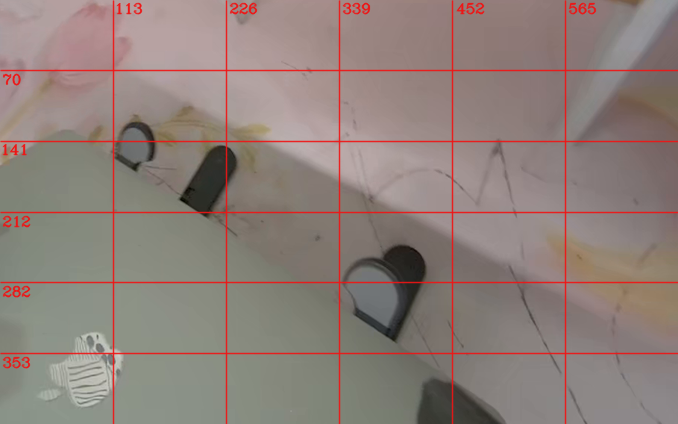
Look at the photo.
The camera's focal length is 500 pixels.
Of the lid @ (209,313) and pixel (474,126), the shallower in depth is the lid @ (209,313).
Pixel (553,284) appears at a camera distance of 15.6 in.
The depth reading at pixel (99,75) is 19.3 in.
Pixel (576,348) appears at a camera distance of 15.2 in.
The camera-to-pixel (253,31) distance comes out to 18.9 in.
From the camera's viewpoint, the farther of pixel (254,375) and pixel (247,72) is pixel (247,72).
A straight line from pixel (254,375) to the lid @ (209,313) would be 1.4 in long.
